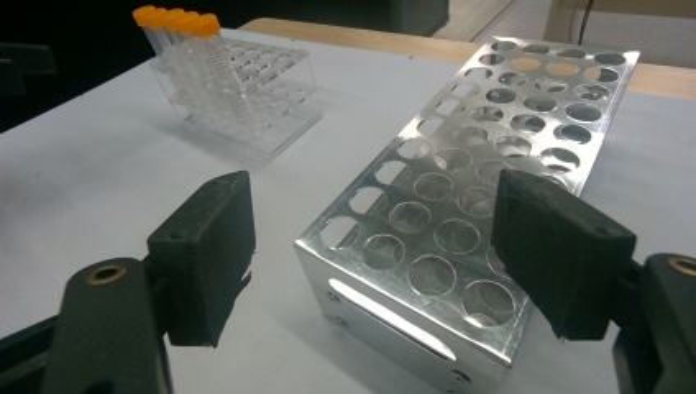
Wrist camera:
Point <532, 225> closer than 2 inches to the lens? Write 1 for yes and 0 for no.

0

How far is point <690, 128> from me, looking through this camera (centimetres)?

29 centimetres

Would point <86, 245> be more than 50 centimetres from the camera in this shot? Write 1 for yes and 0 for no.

0

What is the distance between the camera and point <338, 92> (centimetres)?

41 centimetres

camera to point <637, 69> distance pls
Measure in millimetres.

390 millimetres

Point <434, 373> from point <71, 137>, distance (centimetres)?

48 centimetres

